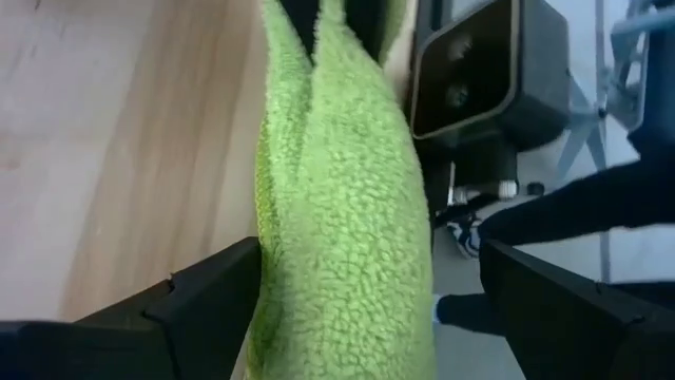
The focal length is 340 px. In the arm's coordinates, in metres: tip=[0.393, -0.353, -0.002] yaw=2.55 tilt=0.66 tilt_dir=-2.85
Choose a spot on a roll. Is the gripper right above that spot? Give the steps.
Roll: at (348, 212)
Going straight down, the gripper lands at: (371, 253)
Offset right in the image ~ -0.017 m
Offset up in the image ~ 0.011 m
Image right, in the arm's axes = (cos(yaw), sin(yaw)) = (cos(2.55), sin(2.55)) = (-0.830, 0.558)
Image up, in the arm's axes = (-sin(yaw), cos(yaw)) = (-0.558, -0.830)
Move = offset right * image right + offset up * image up = -0.017 * (-0.830, 0.558) + 0.011 * (-0.558, -0.830) = (0.008, -0.019) m
New position = tip + move = (0.393, -0.353) + (0.008, -0.019) = (0.401, -0.372) m
Distance to move = sqrt(0.008**2 + (-0.019)**2) = 0.021 m
Lined up (within 0.02 m)? 0.021 >= 0.02, so no
